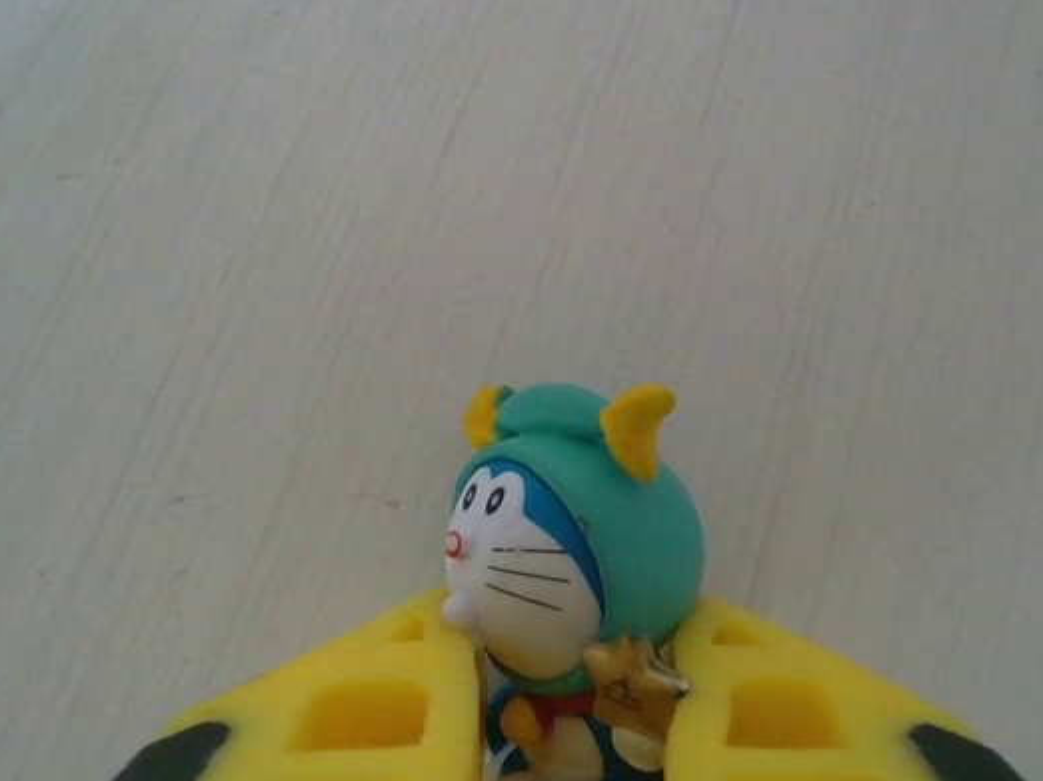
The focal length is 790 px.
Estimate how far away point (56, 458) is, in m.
0.104
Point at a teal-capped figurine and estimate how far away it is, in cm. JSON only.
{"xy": [574, 562], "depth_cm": 7.6}
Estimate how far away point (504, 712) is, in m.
0.068
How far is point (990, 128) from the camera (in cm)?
11.8
